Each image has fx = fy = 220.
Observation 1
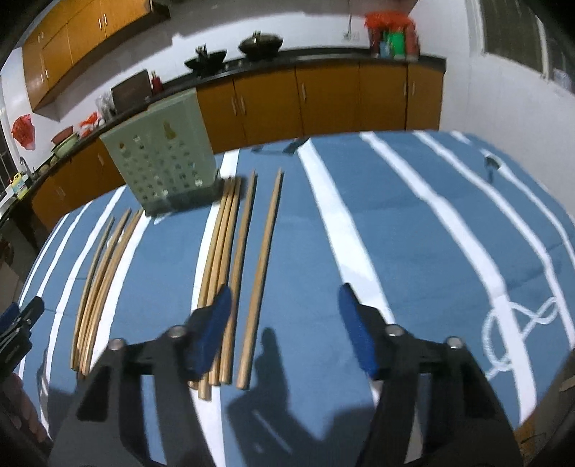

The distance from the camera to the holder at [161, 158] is 22.6 cm.
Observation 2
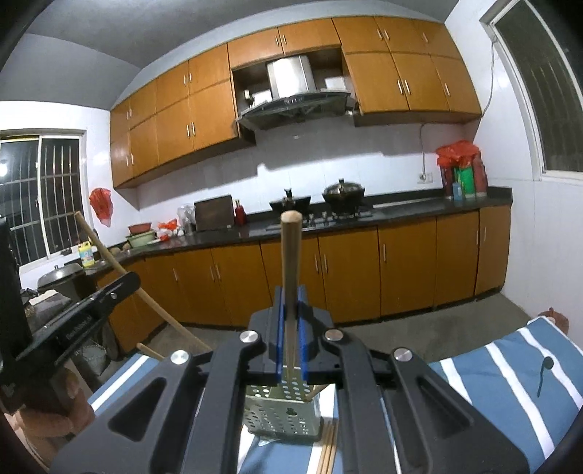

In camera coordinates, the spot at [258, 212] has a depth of 200.1 cm.
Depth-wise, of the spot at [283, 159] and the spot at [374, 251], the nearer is the spot at [374, 251].
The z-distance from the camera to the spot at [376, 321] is 148.3 cm.
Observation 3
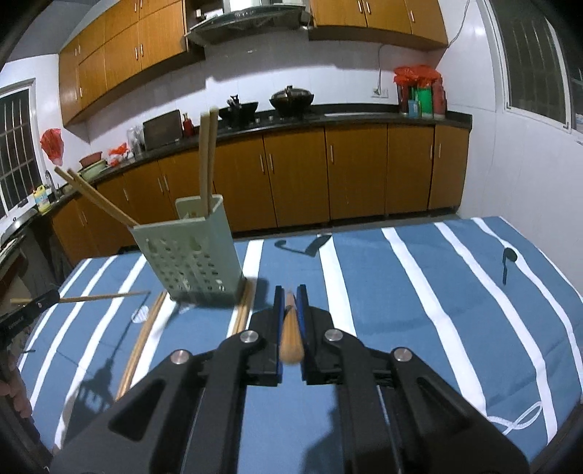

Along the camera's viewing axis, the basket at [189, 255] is 25.9 cm out.
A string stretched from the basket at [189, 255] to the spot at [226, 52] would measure 195.9 cm.
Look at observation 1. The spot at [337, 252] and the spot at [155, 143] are 23.4 cm apart.
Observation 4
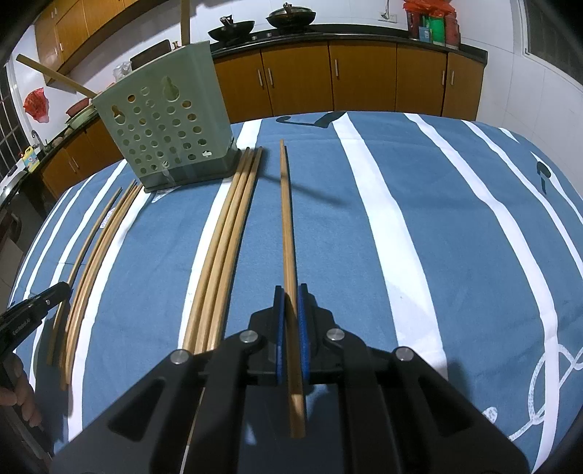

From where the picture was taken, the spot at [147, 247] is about 17.7 cm away.
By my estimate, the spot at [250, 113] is 122.6 cm from the camera.
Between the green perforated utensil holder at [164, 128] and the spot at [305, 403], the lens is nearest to the spot at [305, 403].
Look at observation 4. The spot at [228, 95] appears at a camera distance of 112.1 cm.
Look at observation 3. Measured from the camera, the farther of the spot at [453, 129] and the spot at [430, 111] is the spot at [430, 111].
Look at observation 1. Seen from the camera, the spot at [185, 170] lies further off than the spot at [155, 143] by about 3.5 cm.
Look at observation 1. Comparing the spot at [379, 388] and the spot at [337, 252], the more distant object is the spot at [337, 252].
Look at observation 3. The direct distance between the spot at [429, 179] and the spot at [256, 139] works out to 125.4 cm.
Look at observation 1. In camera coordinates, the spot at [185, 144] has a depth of 22.0 cm.
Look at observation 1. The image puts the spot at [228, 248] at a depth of 21.3 cm.
